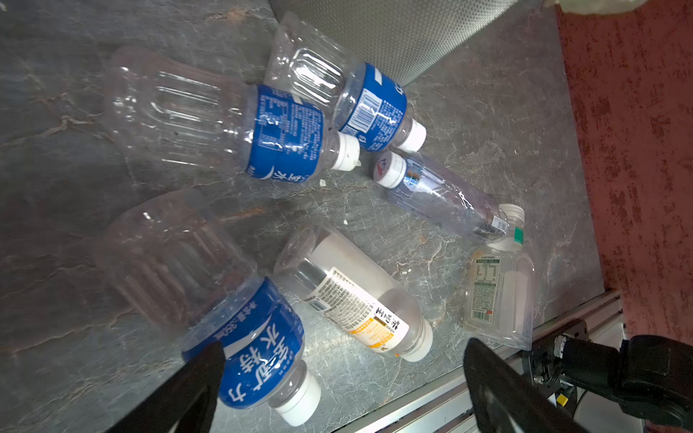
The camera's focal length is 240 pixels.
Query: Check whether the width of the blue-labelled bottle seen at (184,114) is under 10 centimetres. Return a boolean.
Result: true
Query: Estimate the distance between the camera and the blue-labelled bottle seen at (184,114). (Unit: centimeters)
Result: 13.9
